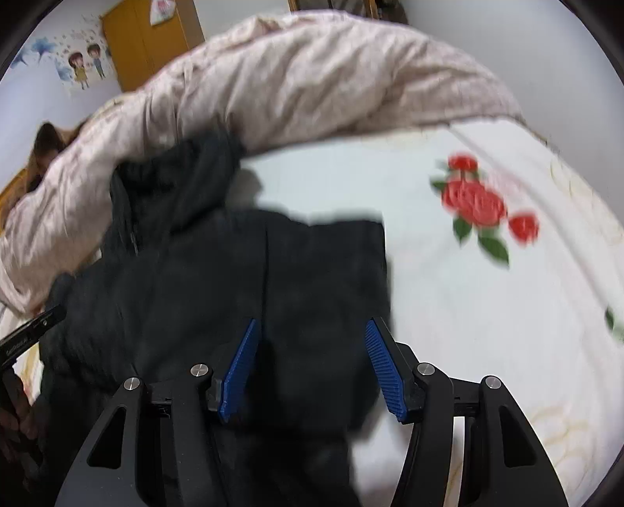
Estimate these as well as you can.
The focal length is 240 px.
**what depth is the rose-print sheet at column 469, row 297 at**
176 millimeters

**whats closer to the camera the spot at pixel column 329, row 320 or the spot at pixel column 222, row 140**
The spot at pixel column 329, row 320

**Where along the depth axis is the spot at pixel column 433, row 286, counting from the camera?**
193 millimeters

**Between the spot at pixel column 338, row 55 and the spot at pixel column 293, row 375, which is nearer the lens?**
The spot at pixel column 293, row 375

**Tell me the distance from the camera to the spot at pixel column 480, row 378.**
130 millimeters

**Next, the distance between the rose-print sheet at column 469, row 297 and the spot at pixel column 329, row 320.**
131 millimeters

**What depth does the camera see the spot at pixel column 383, row 450 at?**
118 millimeters

